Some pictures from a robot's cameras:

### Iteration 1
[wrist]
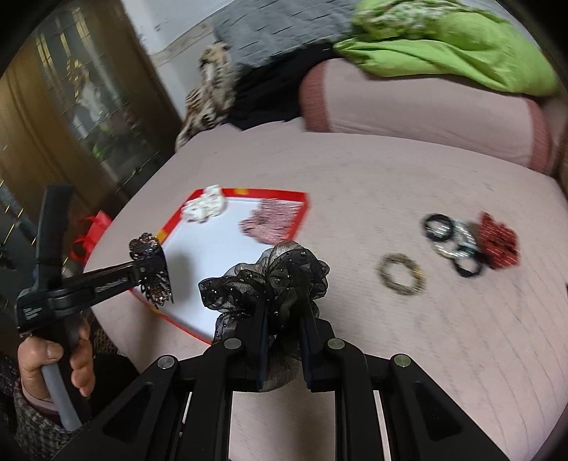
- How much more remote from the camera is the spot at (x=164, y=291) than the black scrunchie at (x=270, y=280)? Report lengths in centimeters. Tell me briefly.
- Estimated 11.9 cm.
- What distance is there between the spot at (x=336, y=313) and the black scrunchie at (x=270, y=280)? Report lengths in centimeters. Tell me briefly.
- Roughly 15.8 cm in a straight line.
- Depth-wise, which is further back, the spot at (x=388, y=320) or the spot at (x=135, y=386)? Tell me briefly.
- I'd go with the spot at (x=388, y=320).

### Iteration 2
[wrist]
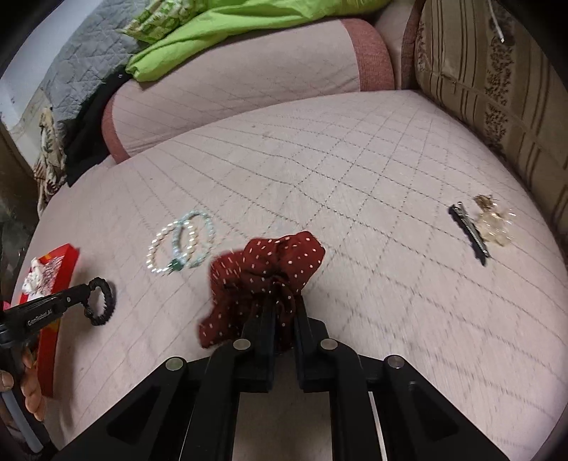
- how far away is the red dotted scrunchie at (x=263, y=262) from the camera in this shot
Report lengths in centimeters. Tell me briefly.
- It's about 12.2 cm away.

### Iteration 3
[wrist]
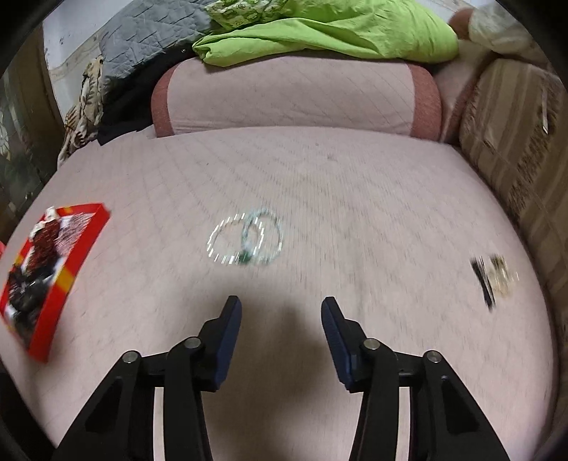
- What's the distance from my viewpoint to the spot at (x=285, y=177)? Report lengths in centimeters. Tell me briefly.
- That's 29.9 cm.
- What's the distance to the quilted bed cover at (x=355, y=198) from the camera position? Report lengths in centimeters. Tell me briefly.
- About 26.2 cm.
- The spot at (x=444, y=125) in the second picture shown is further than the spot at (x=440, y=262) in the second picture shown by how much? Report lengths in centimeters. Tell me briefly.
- 10.7 cm behind.
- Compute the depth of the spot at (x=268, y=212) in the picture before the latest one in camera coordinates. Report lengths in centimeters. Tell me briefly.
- About 20.7 cm from the camera.

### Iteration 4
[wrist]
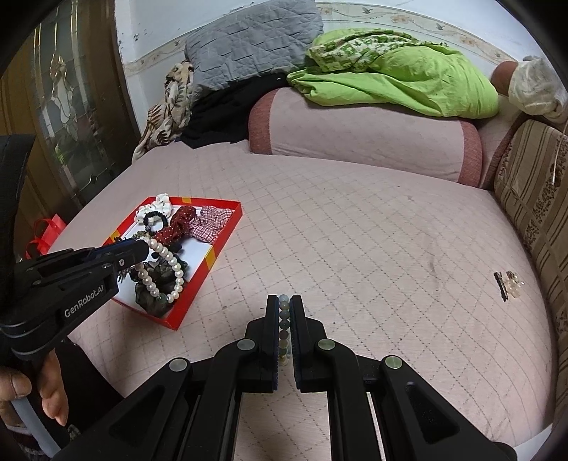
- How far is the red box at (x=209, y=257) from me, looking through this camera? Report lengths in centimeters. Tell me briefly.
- 32.1 cm or so.
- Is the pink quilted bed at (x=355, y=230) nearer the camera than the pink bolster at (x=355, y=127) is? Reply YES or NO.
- YES
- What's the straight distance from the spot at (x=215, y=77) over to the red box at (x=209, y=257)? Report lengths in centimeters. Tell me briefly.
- Approximately 75.1 cm.

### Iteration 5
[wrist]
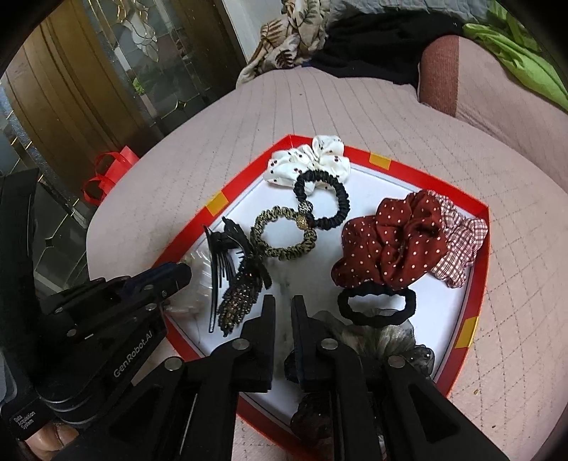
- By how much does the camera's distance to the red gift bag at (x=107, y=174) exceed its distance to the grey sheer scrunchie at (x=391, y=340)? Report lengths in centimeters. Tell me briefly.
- 51.9 cm behind.
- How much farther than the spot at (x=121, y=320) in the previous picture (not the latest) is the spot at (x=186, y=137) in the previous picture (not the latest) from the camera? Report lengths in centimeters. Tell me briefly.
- My estimate is 51.4 cm.
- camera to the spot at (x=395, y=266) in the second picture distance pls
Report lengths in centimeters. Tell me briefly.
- Looks like 14.7 cm.
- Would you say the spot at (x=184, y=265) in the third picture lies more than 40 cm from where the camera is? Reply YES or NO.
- NO
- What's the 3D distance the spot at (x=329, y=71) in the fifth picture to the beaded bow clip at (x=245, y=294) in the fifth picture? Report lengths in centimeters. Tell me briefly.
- Approximately 61.4 cm.
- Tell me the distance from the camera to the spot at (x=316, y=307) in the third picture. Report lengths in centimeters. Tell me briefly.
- Looks like 18.1 cm.
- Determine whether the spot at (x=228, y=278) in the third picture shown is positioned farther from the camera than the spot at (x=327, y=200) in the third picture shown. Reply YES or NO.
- NO
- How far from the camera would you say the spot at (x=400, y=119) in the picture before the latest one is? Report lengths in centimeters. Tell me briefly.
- It's about 48.7 cm away.
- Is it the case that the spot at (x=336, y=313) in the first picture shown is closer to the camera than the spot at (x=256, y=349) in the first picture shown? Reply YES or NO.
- NO
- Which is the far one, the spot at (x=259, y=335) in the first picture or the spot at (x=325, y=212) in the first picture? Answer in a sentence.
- The spot at (x=325, y=212) in the first picture is more distant.
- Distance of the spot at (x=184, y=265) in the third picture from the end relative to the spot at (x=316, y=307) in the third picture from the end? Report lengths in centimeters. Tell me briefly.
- Just about 14.2 cm.
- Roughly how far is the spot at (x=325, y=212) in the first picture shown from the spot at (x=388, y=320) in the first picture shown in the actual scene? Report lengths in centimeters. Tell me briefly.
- It comes to 19.6 cm.
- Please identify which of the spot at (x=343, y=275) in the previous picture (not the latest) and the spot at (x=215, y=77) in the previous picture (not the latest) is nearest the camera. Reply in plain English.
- The spot at (x=343, y=275) in the previous picture (not the latest), by the look of it.
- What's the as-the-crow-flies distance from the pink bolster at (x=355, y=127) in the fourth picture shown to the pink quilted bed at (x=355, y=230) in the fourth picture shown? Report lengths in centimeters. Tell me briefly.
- Just about 36.4 cm.
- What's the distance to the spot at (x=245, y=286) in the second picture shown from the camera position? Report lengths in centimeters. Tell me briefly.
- Estimated at 11.9 cm.
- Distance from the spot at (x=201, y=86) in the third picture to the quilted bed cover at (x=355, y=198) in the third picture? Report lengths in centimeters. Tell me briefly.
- Just about 46.9 cm.
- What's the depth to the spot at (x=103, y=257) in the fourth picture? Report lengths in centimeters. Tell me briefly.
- Somewhere near 11.6 cm.
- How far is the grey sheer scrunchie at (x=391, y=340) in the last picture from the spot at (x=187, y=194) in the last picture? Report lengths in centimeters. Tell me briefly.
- My estimate is 30.4 cm.
